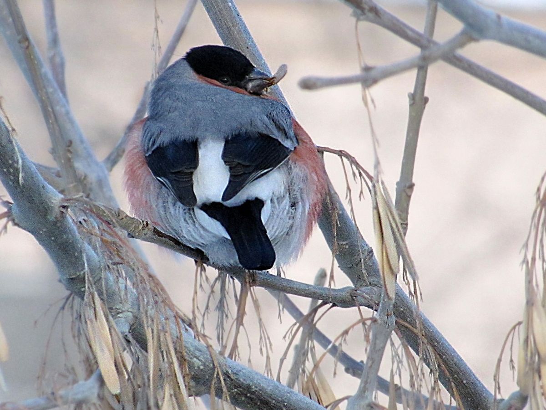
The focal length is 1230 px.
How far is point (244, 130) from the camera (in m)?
0.50
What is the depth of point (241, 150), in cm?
48.2
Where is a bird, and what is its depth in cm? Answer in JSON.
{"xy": [224, 163], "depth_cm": 47.6}
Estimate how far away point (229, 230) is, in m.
0.47
